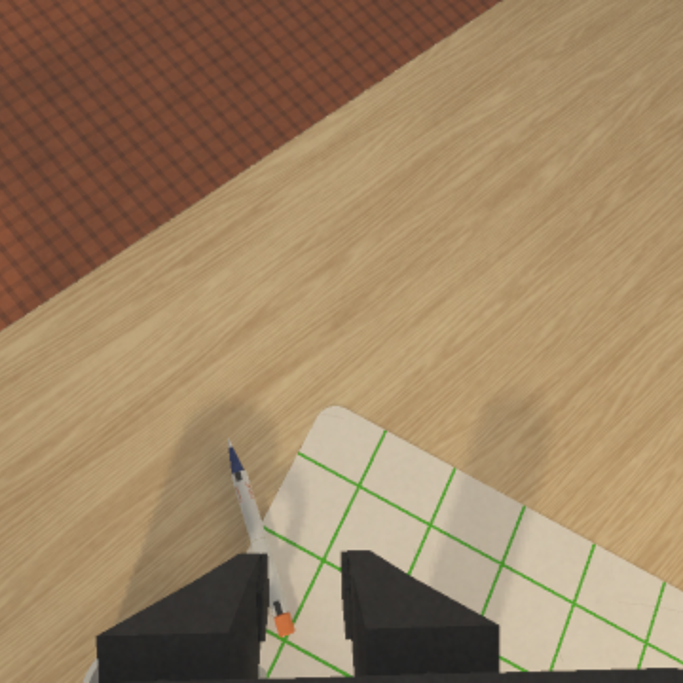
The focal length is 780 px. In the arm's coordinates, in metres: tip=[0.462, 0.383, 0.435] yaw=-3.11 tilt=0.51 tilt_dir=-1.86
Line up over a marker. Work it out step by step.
Marker: pixel (260, 543)
Spot straight below the gripper: (216, 601)
Offset right in the picture ≈ 0.029 m
Offset up in the picture ≈ 0.036 m
Picture right, in the arm's axes = (cos(yaw), sin(yaw)) = (cos(-3.11), sin(-3.11)) = (-1.000, -0.032)
Picture up, in the arm's axes = (-sin(yaw), cos(yaw)) = (0.032, -1.000)
Move = offset right × picture right + offset up × picture up = 0.029 × (-1.000, -0.032) + 0.036 × (0.032, -1.000) = (-0.028, -0.037) m
Target = tip + move = (0.462, 0.383) + (-0.028, -0.037) = (0.434, 0.346) m
Distance to move = √((-0.028)² + (-0.037)²) = 0.046 m
Lined up before the move (within 0.02 m)? 0.046 ≥ 0.02, so no
